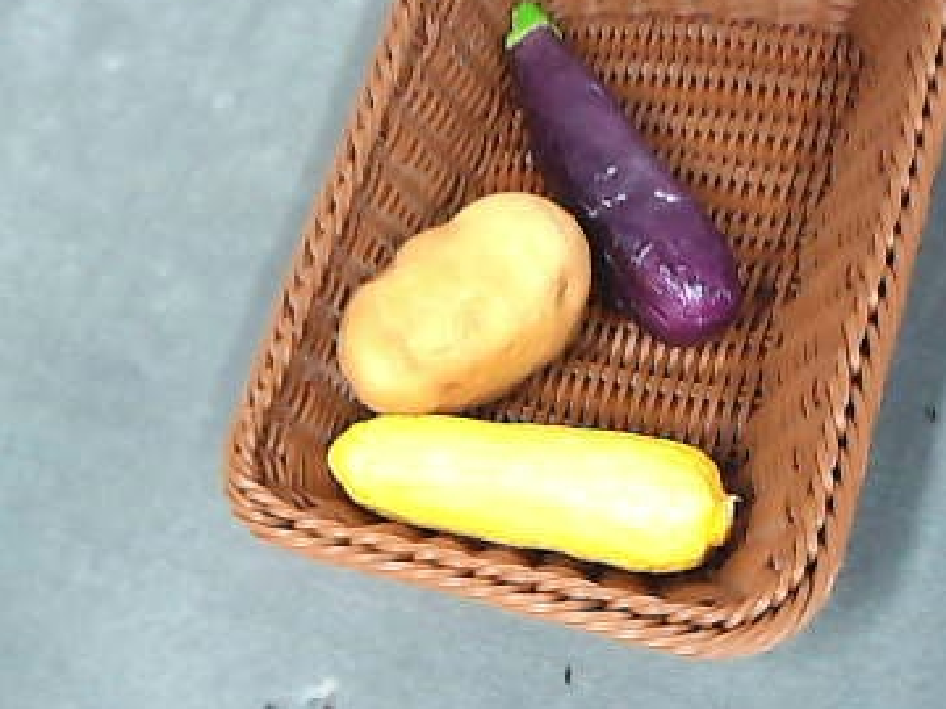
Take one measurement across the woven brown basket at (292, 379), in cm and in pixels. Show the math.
Real size ≈ 19.3 cm
Opposite edges: (338, 145), (907, 286)
Size in the image = √((907 - 338)² + (286 - 145)²) = 586 px
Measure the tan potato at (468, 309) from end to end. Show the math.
Real size ≈ 9.1 cm
Opposite edges: (344, 382), (585, 242)
Size in the image = √((585 - 344)² + (382 - 242)²) = 279 px
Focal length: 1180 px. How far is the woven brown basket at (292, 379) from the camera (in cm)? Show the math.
Depth = focal length × real size / size in the image = 1180 × 19.3 / 586 = 38.9 cm
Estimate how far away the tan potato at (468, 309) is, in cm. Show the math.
Depth = focal length × real size / size in the image = 1180 × 9.1 / 279 = 38.5 cm
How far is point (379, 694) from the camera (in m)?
0.42
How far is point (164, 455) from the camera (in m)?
0.48
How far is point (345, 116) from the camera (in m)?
0.51
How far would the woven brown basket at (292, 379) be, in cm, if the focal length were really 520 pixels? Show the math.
Depth = focal length × real size / size in the image = 520 × 19.3 / 586 = 17.1 cm
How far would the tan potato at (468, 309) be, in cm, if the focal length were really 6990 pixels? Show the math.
Depth = focal length × real size / size in the image = 6990 × 9.1 / 279 = 228.0 cm
